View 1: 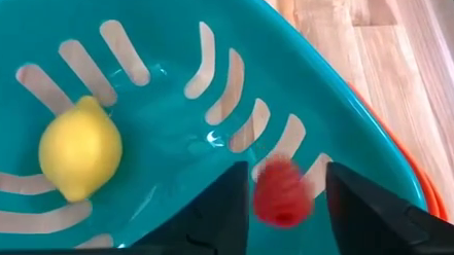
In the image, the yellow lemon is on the left.
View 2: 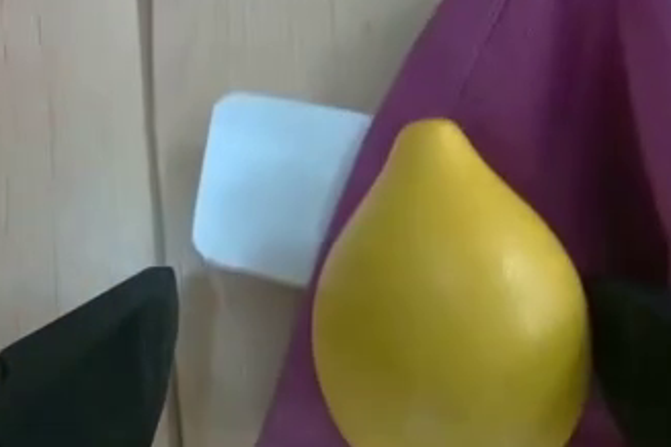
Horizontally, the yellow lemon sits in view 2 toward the right.
